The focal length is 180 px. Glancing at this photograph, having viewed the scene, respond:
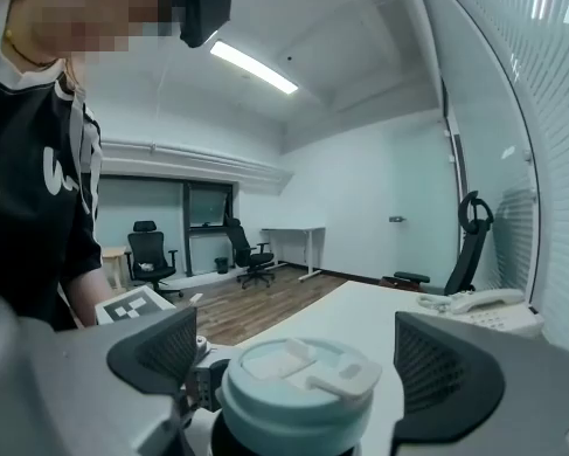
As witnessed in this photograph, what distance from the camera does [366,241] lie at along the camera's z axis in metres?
2.447

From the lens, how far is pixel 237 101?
2.807 m

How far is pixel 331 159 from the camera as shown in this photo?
9.244 feet

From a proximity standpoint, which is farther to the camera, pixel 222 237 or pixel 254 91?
pixel 222 237

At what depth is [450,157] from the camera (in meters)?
1.531

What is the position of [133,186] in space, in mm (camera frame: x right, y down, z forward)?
(-2300, -623, 2202)

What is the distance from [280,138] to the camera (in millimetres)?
3697

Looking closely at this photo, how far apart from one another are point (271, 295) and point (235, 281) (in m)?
0.920

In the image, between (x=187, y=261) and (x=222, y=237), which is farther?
(x=222, y=237)

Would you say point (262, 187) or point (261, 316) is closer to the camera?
point (261, 316)

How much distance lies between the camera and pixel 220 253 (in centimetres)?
332.1

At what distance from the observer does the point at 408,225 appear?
1.992 meters

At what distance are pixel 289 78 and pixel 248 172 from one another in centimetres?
173.4

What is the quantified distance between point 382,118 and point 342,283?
2558mm

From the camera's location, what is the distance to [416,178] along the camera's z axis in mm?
1867

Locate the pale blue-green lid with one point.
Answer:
(299, 394)

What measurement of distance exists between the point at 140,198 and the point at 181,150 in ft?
3.439

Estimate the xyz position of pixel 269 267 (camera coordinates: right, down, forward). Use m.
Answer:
(-0.321, 0.822, 3.651)
